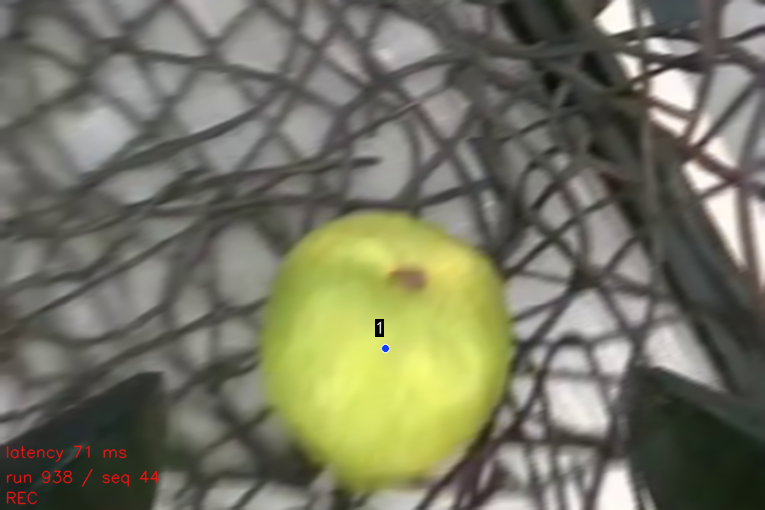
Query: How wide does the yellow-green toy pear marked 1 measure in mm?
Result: 76 mm
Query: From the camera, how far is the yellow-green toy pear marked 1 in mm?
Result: 183 mm
